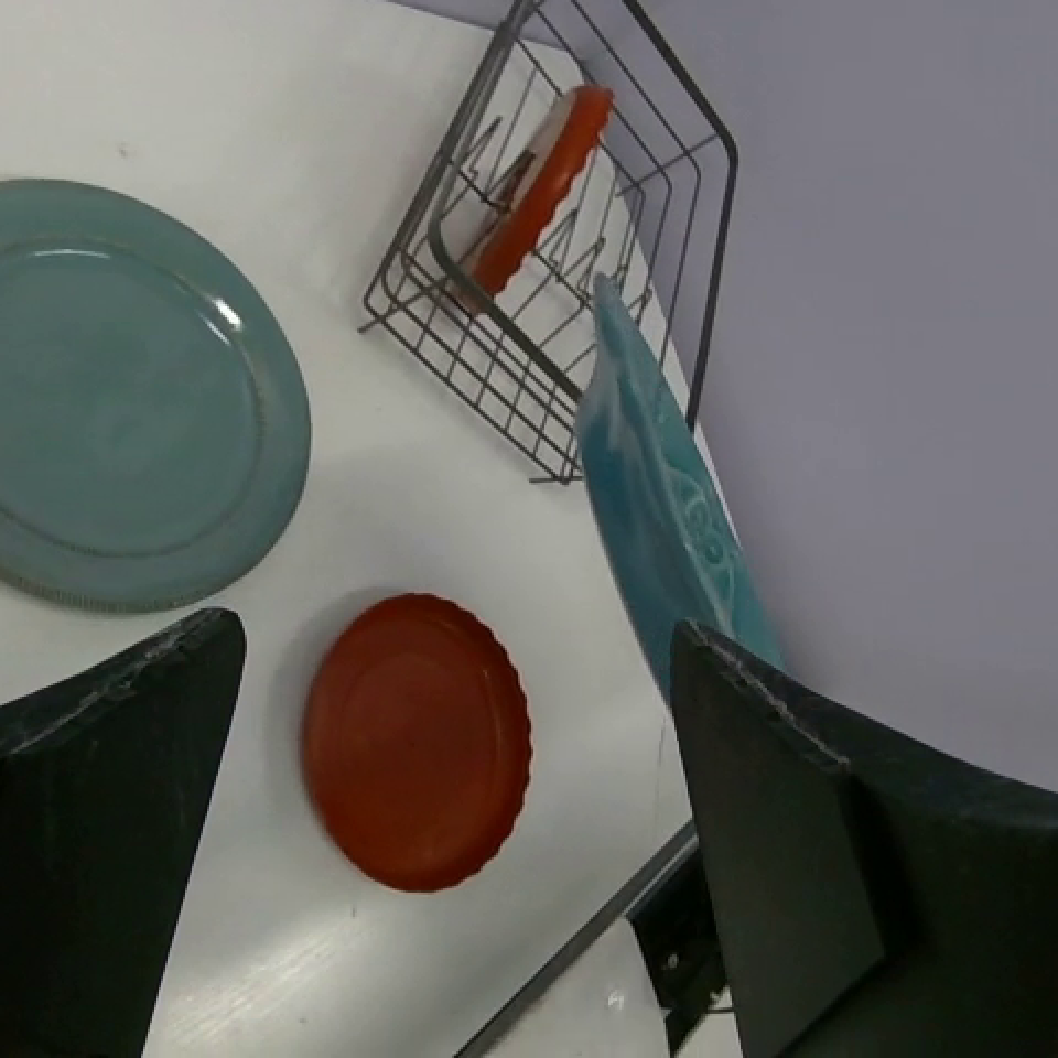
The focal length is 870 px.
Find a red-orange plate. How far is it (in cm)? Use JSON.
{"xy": [419, 750], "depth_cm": 52.6}
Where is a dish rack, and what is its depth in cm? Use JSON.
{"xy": [644, 214], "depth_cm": 87.8}
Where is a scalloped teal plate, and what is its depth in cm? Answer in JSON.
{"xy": [80, 395], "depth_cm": 42.1}
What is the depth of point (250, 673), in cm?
46.2
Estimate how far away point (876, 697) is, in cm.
85.9
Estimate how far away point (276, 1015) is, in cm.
43.1
